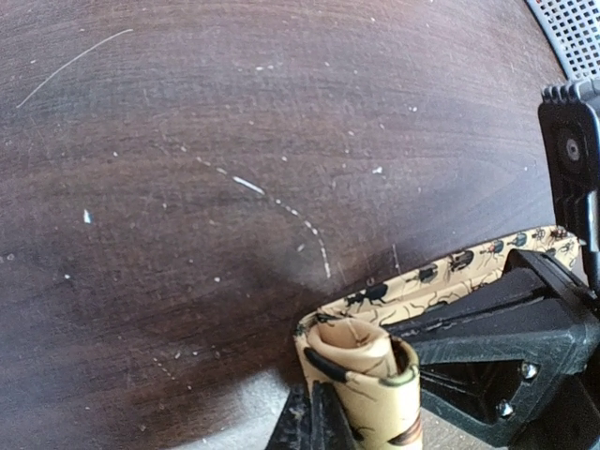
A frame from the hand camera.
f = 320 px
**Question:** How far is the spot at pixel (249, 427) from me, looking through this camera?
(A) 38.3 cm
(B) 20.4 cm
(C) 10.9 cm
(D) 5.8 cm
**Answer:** C

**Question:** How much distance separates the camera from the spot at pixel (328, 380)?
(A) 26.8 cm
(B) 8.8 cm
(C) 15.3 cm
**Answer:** B

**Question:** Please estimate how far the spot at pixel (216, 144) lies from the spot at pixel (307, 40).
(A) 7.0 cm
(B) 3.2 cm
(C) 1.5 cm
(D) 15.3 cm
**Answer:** A

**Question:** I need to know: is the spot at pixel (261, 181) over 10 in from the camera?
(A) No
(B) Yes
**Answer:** A

